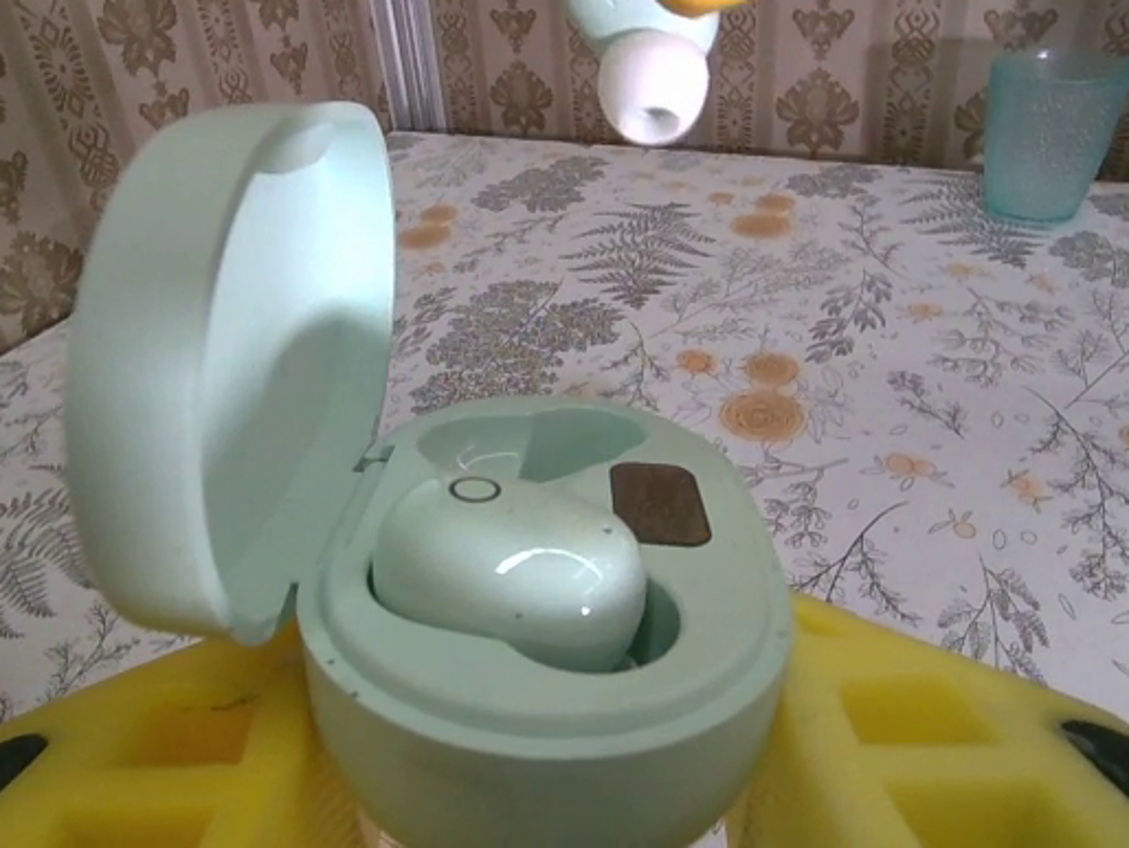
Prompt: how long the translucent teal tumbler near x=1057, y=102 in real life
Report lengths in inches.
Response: The length of the translucent teal tumbler near x=1057, y=102 is about 4.3 inches.

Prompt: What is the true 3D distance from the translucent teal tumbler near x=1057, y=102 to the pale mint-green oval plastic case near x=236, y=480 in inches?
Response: Taking depth into account, the translucent teal tumbler near x=1057, y=102 and the pale mint-green oval plastic case near x=236, y=480 are 22.4 inches apart.

